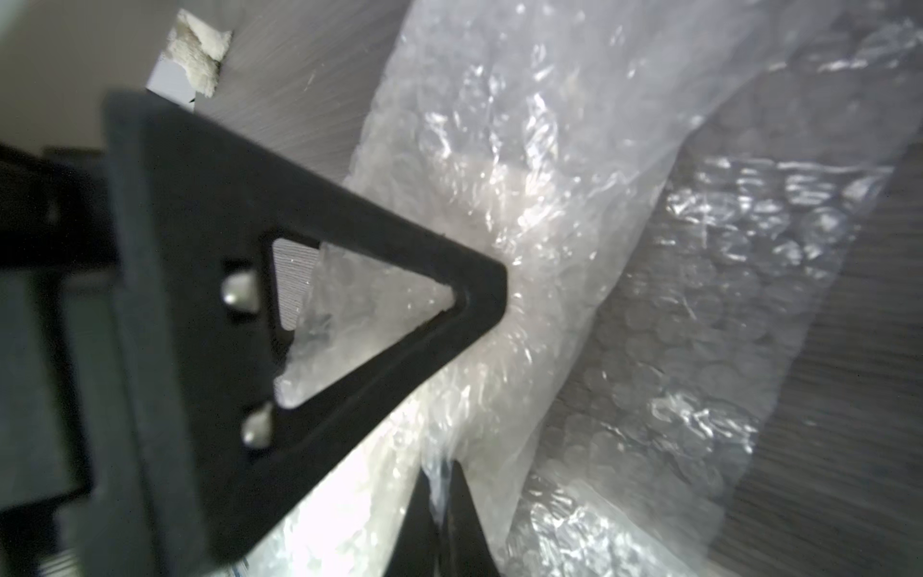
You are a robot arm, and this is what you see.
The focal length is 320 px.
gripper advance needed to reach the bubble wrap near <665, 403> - 1.7 cm.
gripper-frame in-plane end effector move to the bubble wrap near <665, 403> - Right: 7.1 cm, up: 1.0 cm.
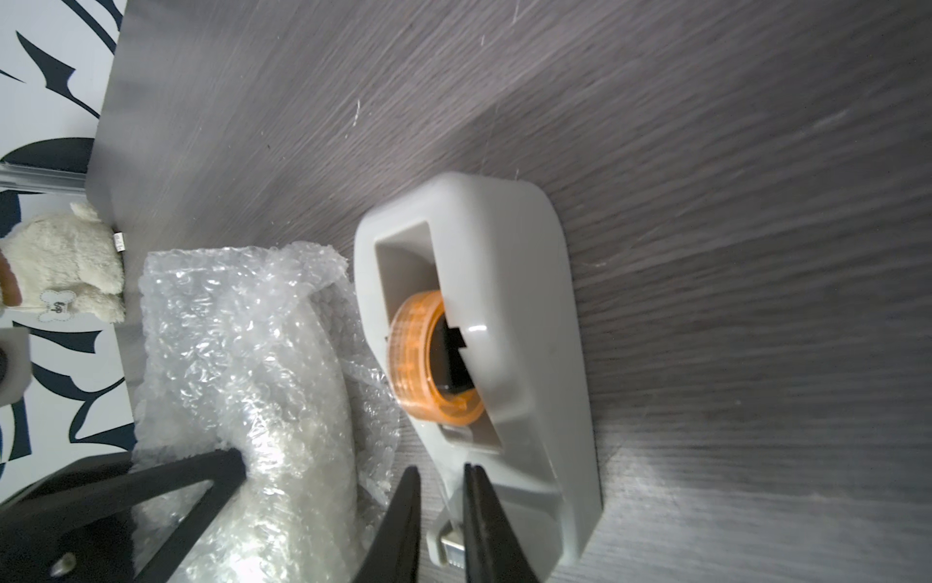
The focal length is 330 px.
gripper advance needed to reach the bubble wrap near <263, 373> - 5.9 cm.
